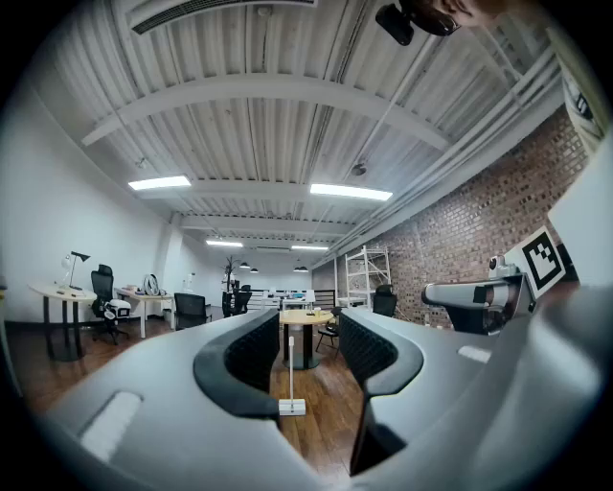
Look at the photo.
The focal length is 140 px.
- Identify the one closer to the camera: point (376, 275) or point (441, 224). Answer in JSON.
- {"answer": "point (441, 224)"}
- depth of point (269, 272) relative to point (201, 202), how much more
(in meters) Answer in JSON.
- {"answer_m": 2.55}
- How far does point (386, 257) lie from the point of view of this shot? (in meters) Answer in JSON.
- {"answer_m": 2.97}
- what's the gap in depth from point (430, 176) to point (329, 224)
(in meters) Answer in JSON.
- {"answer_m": 2.43}
